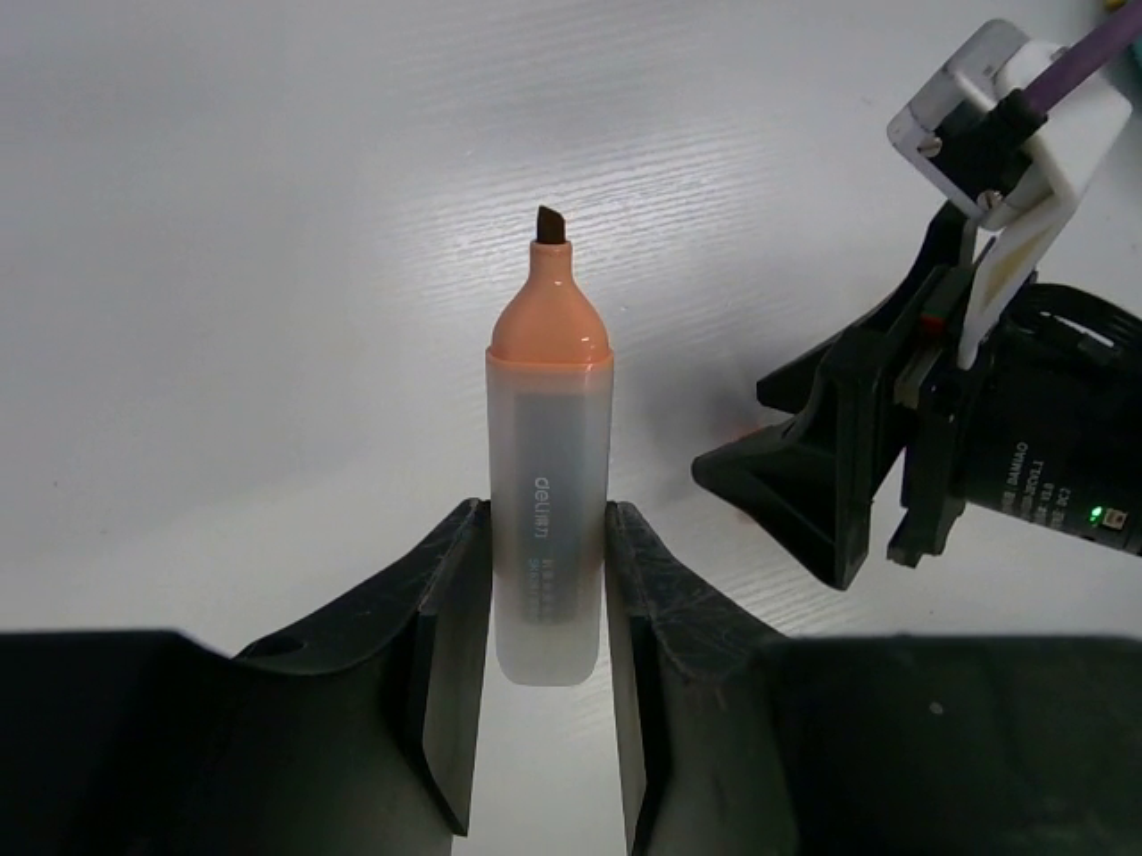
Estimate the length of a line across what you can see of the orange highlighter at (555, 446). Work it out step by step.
True size ≈ 2.3 cm
Edges: (489, 446), (609, 446)
Apparent size = 609 − 489 = 120 px
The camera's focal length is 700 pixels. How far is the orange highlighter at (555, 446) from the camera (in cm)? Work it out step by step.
Depth = focal length × true size ÷ apparent size = 700 × 2.3 ÷ 120 = 13.4 cm
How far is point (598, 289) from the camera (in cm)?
31.1
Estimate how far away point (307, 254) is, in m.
0.285
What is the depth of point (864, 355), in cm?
18.8
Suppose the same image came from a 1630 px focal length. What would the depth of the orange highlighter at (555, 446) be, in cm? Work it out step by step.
Depth = focal length × true size ÷ apparent size = 1630 × 2.3 ÷ 120 = 31.2 cm
